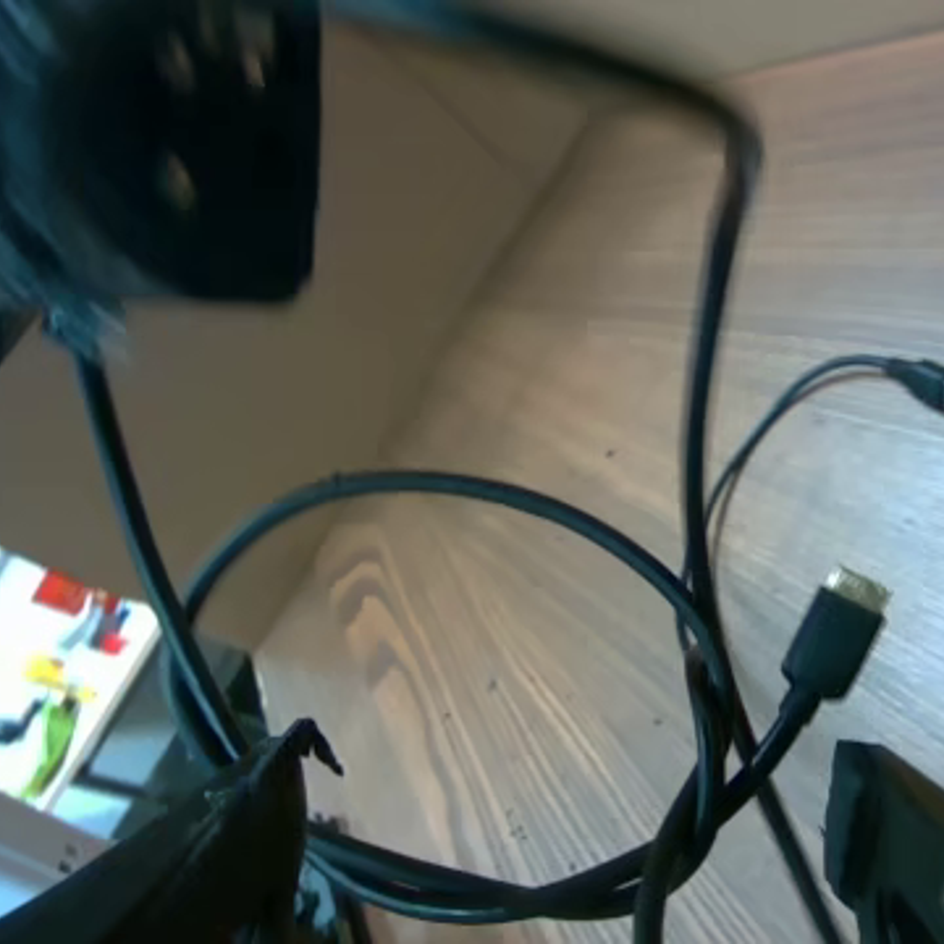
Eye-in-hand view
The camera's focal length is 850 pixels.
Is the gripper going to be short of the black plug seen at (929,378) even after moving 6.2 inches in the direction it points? yes
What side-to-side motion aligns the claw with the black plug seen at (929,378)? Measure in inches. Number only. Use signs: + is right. 7.0
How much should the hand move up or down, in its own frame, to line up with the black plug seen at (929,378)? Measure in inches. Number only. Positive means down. 2.6
